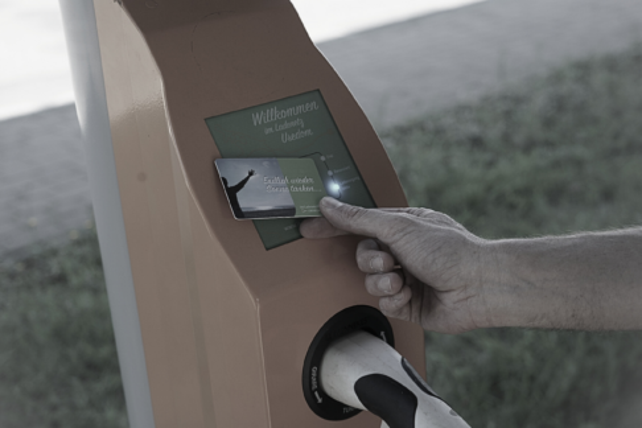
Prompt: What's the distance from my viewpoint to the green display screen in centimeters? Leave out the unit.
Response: 83.2

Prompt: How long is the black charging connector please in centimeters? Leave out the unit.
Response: 9.0

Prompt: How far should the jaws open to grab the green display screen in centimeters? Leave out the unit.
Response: 10.9

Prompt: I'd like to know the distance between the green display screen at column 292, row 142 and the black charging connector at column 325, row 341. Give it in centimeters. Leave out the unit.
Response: 15.8

